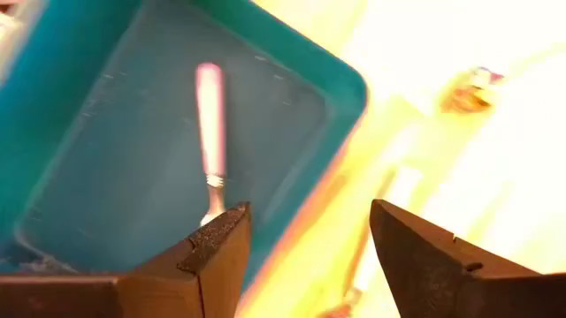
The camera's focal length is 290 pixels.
Estimate the straight-line distance from the gripper tips to the pink-handled fork seen at column 210, row 124. In metres, please. No need to be exact. Reply in plain English.
Estimated at 0.14 m.
